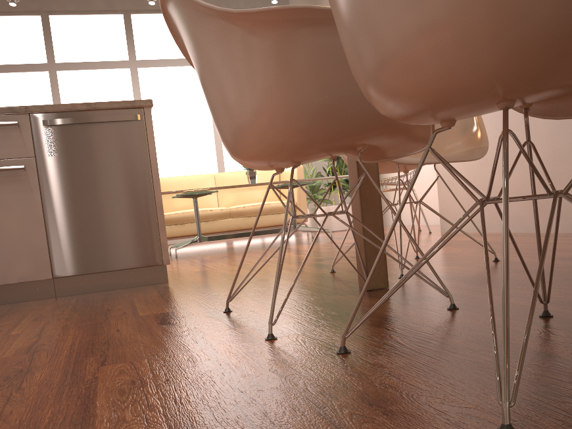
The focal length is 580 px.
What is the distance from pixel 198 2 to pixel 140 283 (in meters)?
1.77

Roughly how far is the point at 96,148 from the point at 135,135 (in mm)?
191

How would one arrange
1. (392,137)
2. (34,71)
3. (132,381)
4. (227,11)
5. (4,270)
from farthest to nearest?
(34,71), (4,270), (392,137), (227,11), (132,381)

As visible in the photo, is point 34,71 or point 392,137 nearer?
point 392,137

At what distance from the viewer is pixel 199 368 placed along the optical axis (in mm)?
1109

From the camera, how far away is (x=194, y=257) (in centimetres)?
474

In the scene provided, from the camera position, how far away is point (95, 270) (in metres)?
2.76

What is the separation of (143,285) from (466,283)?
1.62 meters

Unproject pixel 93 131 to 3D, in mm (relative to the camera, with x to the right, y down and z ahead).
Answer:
(-912, -389, 2777)

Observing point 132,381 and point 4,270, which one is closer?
point 132,381

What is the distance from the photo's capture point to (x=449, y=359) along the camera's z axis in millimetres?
1006

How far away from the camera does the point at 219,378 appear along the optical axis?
1025 mm

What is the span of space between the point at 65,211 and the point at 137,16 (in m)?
5.84

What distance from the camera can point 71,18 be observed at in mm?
7645

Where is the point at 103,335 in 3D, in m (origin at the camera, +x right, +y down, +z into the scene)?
(-0.51, 0.34, 1.58)

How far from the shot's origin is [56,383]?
110 centimetres

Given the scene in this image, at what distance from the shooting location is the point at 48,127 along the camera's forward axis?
2722mm

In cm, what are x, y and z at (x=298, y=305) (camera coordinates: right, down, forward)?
(4, 28, 176)

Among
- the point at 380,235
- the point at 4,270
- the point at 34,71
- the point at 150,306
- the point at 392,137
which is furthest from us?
the point at 34,71

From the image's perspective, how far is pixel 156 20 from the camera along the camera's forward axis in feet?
26.1

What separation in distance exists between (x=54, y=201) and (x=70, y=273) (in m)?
0.35

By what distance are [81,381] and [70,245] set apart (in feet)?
5.75
